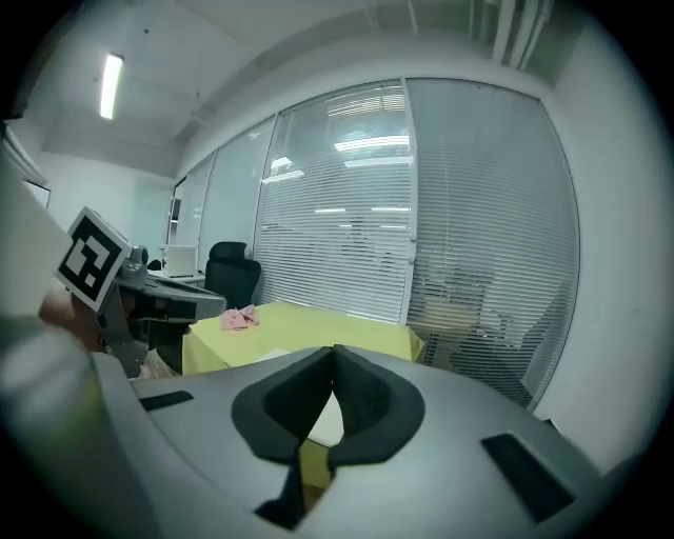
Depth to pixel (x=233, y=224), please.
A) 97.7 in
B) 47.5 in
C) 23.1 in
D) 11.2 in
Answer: B
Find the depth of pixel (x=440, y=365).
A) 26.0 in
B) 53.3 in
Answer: A
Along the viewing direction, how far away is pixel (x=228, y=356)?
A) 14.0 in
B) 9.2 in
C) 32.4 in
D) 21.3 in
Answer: A
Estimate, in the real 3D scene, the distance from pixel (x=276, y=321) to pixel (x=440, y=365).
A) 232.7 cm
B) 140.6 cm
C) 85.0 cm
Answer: C
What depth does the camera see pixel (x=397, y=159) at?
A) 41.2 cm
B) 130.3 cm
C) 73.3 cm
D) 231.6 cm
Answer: C
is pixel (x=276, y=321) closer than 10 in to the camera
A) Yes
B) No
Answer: B
